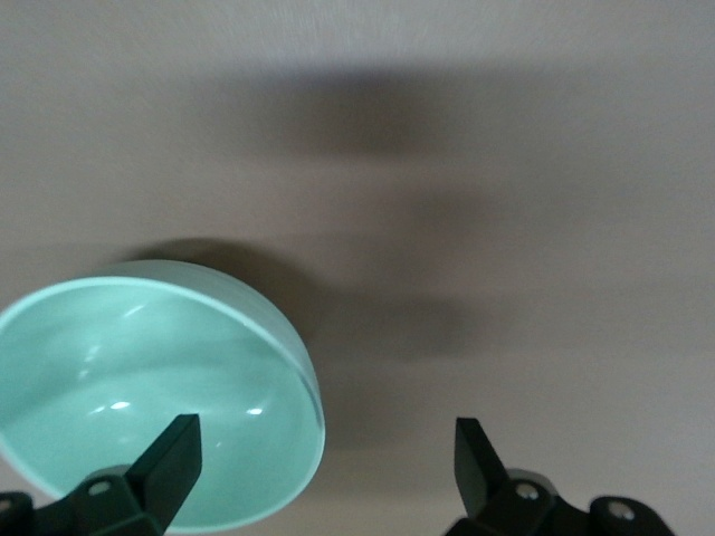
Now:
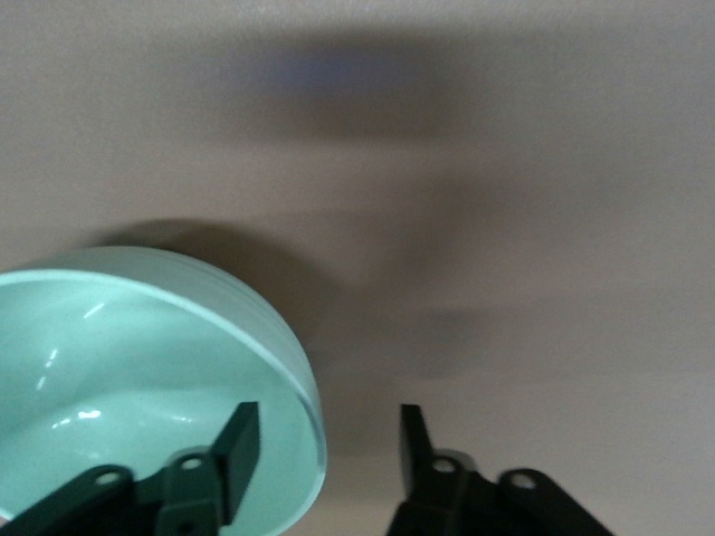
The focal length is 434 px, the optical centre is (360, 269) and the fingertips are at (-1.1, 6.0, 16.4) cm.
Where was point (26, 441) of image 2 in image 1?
[65, 426]
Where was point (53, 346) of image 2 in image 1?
[95, 342]
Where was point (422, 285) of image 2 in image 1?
[415, 286]
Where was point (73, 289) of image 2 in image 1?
[113, 296]
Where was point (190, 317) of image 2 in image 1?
[208, 312]
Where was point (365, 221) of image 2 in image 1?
[363, 235]
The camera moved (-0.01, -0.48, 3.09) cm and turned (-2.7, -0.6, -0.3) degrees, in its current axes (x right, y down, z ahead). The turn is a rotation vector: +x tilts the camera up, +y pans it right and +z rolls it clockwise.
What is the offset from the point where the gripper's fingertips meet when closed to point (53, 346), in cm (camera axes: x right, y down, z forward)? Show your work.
Same point in image 1: (95, 342)
Lens distortion: small
Without the rotation = (95, 342) rotated by (2.7, 0.6, 0.3) degrees = (103, 319)
Disparity in x = 103 - 53 = 50 px
Pixels from centre = 103 - 360 = -257 px
Depth = (focal length * move right - pixels from centre * move ahead) / disparity = (434 * (-0.01) - (-257) * 3.09) / 50 = (-4.34 - (-794.13)) / 50 = 789.79 / 50 = 15.8 cm
Right of the camera = (x - centre x) * depth / focal length = (53 - 360) * 15.8 / 434 = -11.2 cm
Down from the camera = (y - centre y) * depth / focal length = (346 - 269) * 15.8 / 434 = 2.8 cm
Offset = (right, down, depth) - fingertips = (-11.2, 2.8, 15.8) - (-1.1, 6.0, 16.4) = (-10.1, -3.2, -0.6) cm
Between the fingers? no
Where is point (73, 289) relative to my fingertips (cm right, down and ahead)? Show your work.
Same point in image 1: (113, 296)
Lens distortion: small
Without the rotation = (113, 296) rotated by (2.7, 0.6, 0.3) degrees = (119, 274)
Disparity in x = 119 - 73 = 46 px
Pixels from centre = 119 - 360 = -241 px
Depth = (focal length * move right - pixels from centre * move ahead) / disparity = (434 * (-0.01) - (-241) * 3.09) / 46 = (-4.34 - (-744.69)) / 46 = 740.35 / 46 = 16.1 cm
Right of the camera: about -10.8 cm
Down from the camera: about 0.8 cm
Offset = (right, down, depth) - fingertips = (-10.8, 0.8, 16.1) - (-1.1, 6.0, 16.4) = (-9.7, -5.2, -0.3) cm
Between the fingers? no
